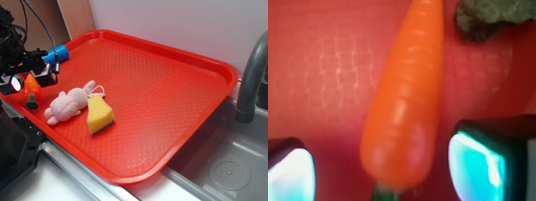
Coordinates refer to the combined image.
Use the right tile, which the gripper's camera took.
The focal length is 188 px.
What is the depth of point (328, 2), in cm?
9.8
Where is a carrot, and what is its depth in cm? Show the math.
Position in the image: (409, 86)
Endpoints: (377, 89), (440, 97)
Apparent span = sqrt((440 - 377)^2 + (97 - 89)^2) = 64 px
True span: about 2.6 cm
Distance from the camera = focal length * true span / apparent span = 188 * 2.6 / 64 = 7.6 cm
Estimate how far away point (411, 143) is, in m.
0.067
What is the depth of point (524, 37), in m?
0.087
